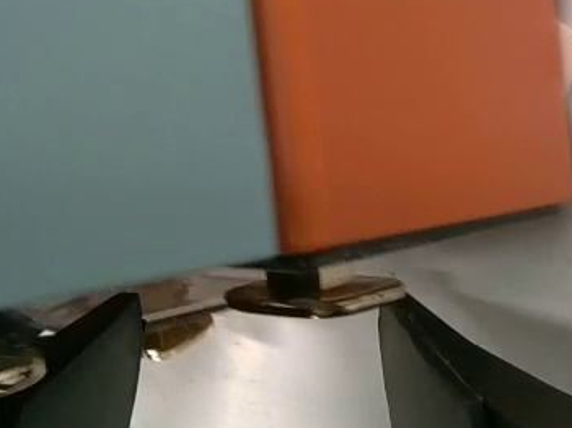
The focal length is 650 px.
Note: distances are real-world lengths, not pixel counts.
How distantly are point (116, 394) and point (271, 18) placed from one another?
7.9 cm

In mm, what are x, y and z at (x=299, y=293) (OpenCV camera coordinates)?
(3, 16, 126)

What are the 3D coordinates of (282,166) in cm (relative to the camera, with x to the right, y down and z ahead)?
(0.0, -0.6, 8.0)

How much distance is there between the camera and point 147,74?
6.9 centimetres

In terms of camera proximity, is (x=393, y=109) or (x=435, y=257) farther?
(x=435, y=257)

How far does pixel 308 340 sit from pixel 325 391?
0.053ft

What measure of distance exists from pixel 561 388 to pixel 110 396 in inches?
3.63

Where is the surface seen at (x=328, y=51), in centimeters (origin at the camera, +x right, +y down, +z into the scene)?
(0.5, -2.1, 8.3)

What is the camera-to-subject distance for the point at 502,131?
0.108 meters

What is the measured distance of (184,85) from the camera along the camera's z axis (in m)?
0.072

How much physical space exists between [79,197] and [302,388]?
157 millimetres

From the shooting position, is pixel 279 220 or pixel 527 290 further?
pixel 527 290

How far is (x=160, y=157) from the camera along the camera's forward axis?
7.0 centimetres

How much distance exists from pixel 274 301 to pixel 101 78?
70 millimetres

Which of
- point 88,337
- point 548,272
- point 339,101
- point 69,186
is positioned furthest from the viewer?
point 548,272

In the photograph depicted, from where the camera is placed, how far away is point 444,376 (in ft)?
0.299

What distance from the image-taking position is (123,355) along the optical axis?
0.129 metres

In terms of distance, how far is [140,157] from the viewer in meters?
0.069

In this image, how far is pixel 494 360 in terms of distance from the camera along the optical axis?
0.097m

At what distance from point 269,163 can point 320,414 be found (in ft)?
0.459

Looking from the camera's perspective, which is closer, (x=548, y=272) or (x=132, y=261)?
(x=132, y=261)

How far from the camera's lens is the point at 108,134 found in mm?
66

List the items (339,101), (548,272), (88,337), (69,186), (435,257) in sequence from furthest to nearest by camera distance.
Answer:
(435,257) > (548,272) > (88,337) > (339,101) > (69,186)
